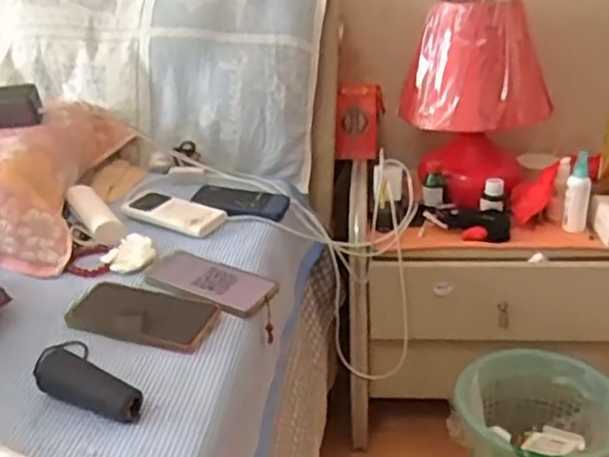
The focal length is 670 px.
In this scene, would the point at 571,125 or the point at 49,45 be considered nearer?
the point at 49,45

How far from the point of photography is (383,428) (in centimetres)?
127.8

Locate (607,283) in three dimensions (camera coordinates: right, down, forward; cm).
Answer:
(49.4, 8.9, 107.9)

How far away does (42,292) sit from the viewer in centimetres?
80.5

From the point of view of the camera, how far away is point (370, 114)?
138.6 cm

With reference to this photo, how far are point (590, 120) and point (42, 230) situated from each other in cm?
115.8

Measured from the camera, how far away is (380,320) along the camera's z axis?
1124 mm

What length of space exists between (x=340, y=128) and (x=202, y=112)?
31.8cm

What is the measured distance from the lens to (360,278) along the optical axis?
1083 millimetres

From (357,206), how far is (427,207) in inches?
5.04

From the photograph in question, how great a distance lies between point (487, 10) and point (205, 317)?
698 millimetres

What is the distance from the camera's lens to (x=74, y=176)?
1.014 metres

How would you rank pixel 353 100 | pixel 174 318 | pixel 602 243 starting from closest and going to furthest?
pixel 174 318
pixel 602 243
pixel 353 100

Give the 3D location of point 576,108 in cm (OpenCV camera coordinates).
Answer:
(59.0, -26.0, 143.8)

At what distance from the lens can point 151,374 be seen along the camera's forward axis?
674 mm

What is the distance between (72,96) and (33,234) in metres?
0.374

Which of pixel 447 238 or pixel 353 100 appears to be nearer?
pixel 447 238

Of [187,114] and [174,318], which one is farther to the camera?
[187,114]

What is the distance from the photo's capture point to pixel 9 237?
85.0 cm

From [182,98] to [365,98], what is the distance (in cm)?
41.4

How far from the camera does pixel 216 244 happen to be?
35.85 inches

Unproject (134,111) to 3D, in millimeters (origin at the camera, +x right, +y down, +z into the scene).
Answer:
(-291, -200, 1146)

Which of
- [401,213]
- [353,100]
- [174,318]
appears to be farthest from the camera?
[353,100]
